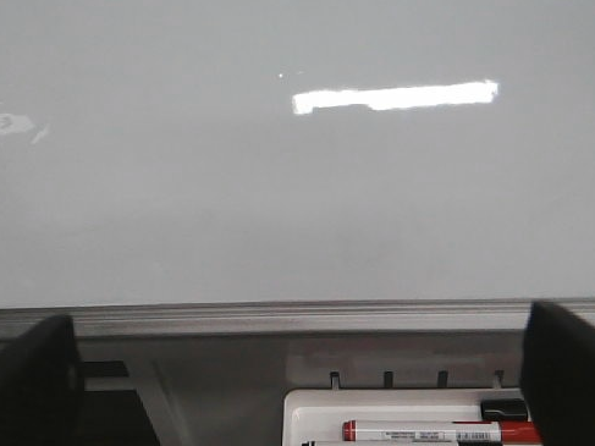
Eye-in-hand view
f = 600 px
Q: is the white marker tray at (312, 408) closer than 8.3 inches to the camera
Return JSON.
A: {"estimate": false}
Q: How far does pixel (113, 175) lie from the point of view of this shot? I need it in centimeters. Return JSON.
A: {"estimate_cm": 34.1}
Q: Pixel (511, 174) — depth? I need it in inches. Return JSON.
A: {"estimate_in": 12.7}
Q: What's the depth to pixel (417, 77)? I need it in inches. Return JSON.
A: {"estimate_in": 12.4}
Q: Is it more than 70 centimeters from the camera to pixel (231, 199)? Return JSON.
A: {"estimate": false}
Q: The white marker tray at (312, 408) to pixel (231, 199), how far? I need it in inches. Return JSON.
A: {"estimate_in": 8.0}
